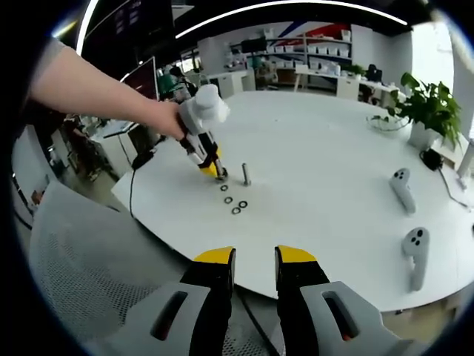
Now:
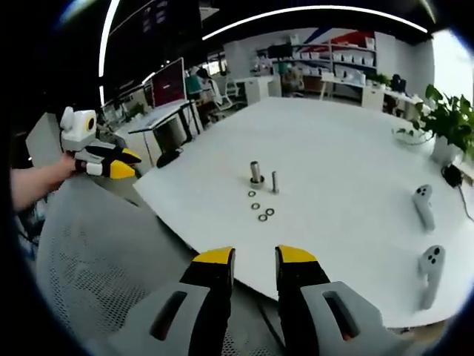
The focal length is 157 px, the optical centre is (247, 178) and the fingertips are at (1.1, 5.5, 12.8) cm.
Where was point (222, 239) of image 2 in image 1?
[202, 237]
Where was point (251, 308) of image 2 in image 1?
[237, 304]
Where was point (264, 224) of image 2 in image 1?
[237, 217]
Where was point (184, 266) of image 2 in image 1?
[167, 268]
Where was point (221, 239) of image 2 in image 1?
[200, 238]
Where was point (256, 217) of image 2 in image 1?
[230, 211]
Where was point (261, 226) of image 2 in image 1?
[236, 220]
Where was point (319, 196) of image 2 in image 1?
[294, 186]
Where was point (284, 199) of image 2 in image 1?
[259, 192]
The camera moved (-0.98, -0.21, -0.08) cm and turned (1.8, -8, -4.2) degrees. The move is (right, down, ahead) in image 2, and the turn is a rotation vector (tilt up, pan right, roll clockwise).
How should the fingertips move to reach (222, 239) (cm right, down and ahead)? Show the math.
Match in image 1: (202, 237)
Lens distortion: small
With the camera's turn undone = (202, 237) rotated by (-1.8, 8, 4.2) degrees = (220, 238)
Parallax in x = 220 − 222 = -2 px, too small to triangulate
Depth by eye ≈ 29.2 cm
Right of the camera ≈ -5.0 cm
Down from the camera ≈ 12.0 cm
Offset = (right, down, depth) − fingertips = (-5.0, 12.0, 29.2) − (1.1, 5.5, 12.8) = (-6.1, 6.5, 16.4) cm
Would the fingertips close on that exact spot? no
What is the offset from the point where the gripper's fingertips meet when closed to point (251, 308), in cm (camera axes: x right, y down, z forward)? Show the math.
Match in image 1: (237, 304)
Lens distortion: too large to triangulate
Depth by eye ≈ 18.0 cm
Right of the camera ≈ 0.5 cm
Down from the camera ≈ 19.9 cm
Offset = (right, down, depth) − fingertips = (0.5, 19.9, 18.0) − (1.1, 5.5, 12.8) = (-0.6, 14.4, 5.2) cm
Would the fingertips close on that exact spot? no
